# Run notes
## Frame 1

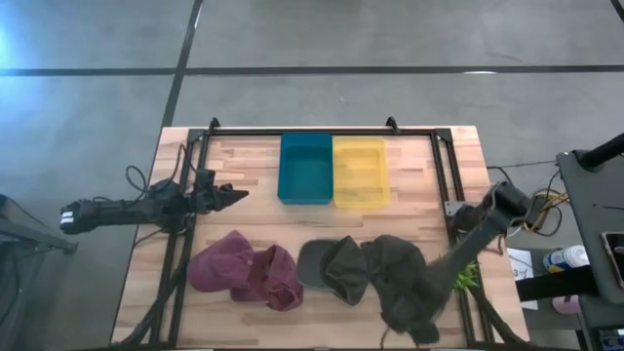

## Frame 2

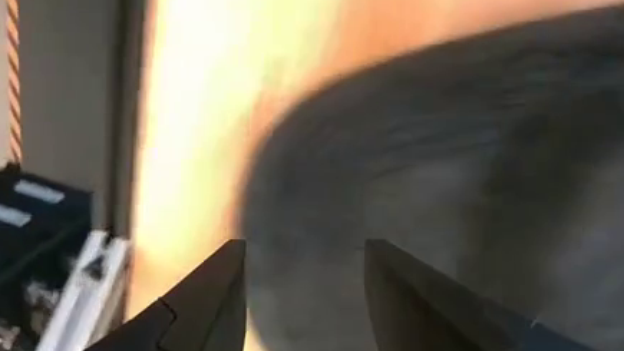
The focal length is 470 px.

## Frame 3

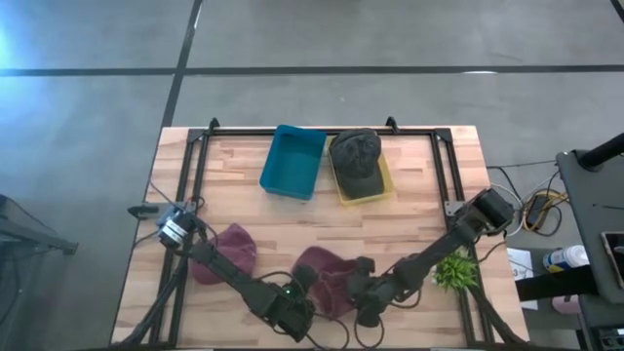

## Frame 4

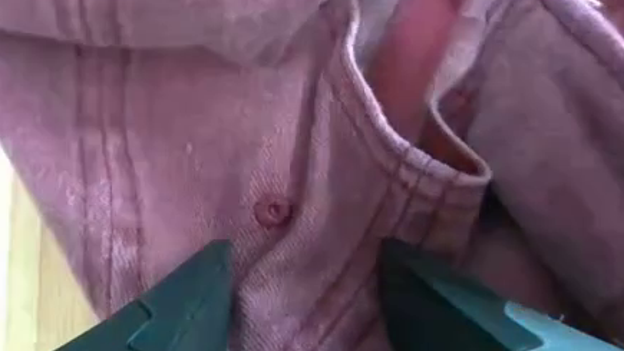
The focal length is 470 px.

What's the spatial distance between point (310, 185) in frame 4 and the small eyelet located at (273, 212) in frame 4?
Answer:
Around 1.0 centimetres, point to point.
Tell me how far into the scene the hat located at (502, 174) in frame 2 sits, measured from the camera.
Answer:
Close to 17.1 centimetres.
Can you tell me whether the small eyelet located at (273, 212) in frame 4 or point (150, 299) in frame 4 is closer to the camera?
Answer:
Point (150, 299) in frame 4, it seems.
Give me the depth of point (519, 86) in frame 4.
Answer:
10.2 centimetres from the camera.
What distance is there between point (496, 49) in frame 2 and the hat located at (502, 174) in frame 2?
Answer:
About 4.4 centimetres.
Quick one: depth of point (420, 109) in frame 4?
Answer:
10.9 centimetres or so.
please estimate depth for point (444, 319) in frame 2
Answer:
6.9 centimetres from the camera.
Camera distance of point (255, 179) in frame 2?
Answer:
It's 18.8 centimetres away.
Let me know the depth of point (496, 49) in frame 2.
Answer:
15.5 centimetres, roughly.
